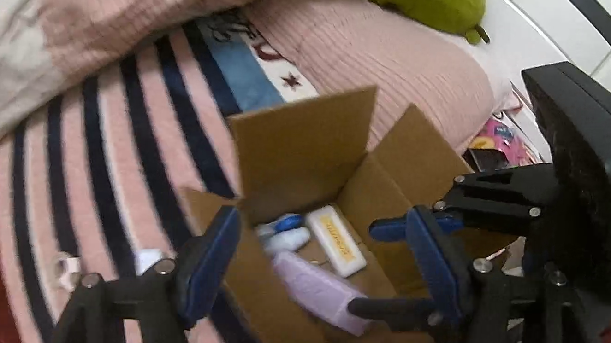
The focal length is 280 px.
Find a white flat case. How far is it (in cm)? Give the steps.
Location: (336, 241)
Edge pixels: (322, 249), (350, 233)
Apparent span = √((350 - 322)² + (249 - 233)²) = 32 px
Physical span ≈ 3.6 cm
Distance from the camera = focal length × physical span / apparent span = 280 × 3.6 / 32 = 31.5 cm
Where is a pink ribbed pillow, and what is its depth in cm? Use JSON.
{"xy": [370, 62], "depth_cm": 42.8}
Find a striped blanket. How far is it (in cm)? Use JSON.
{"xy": [95, 146], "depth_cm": 27.7}
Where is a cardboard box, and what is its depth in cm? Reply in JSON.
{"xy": [307, 142], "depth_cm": 21.9}
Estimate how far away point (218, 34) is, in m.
0.479
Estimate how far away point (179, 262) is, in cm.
7.8
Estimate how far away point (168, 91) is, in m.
0.369
